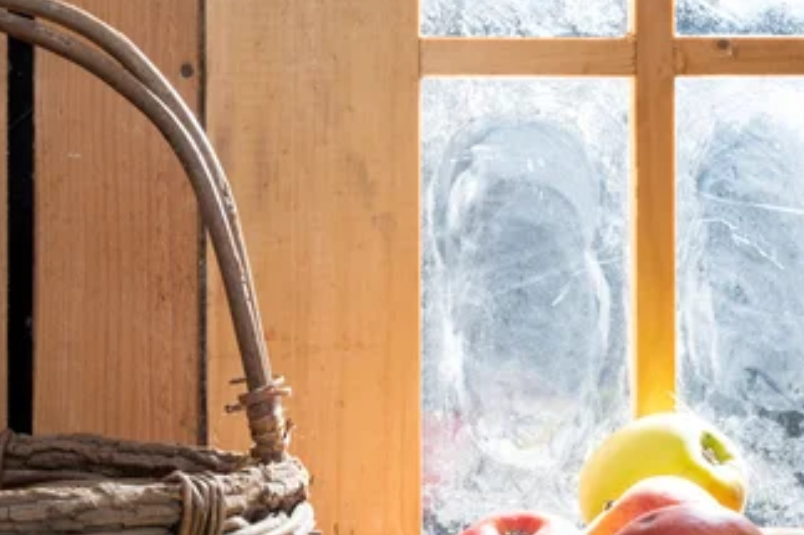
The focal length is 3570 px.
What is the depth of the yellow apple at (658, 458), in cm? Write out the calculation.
Edge pixels: (578, 481), (746, 467)
Physical span ≈ 7.0 cm
Span in pixels = √((746 - 578)² + (481 - 467)²) = 169 px
Depth = focal length · physical span / span in pixels = 3570 · 7.0 / 169 = 147.9 cm
